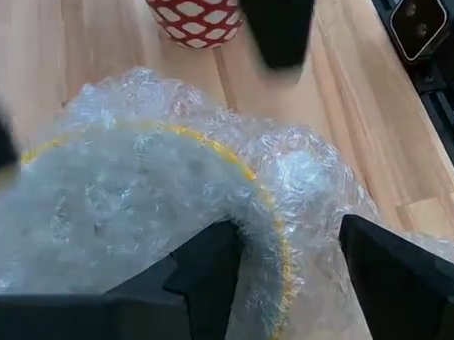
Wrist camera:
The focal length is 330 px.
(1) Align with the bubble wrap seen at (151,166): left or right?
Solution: Left, I think.
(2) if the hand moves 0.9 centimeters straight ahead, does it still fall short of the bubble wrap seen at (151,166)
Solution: yes
